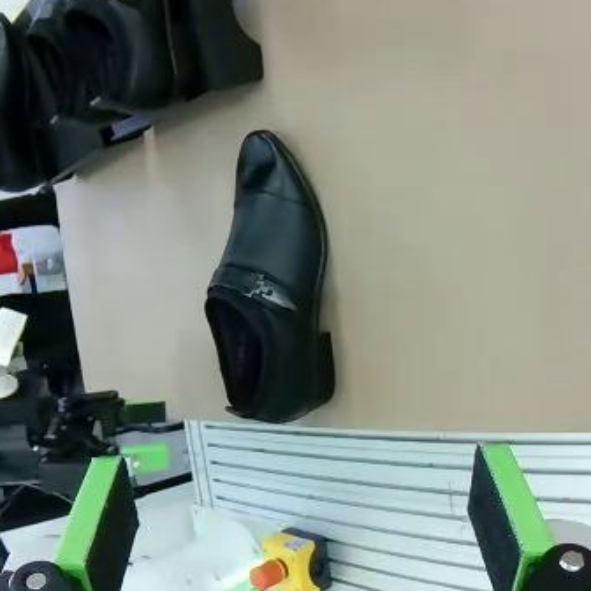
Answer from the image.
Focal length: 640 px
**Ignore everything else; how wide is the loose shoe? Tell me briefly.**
4.0 in wide.

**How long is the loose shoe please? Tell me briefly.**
Roughly 10.7 in at its longest.

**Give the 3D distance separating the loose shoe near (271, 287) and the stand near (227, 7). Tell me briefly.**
11.5 in

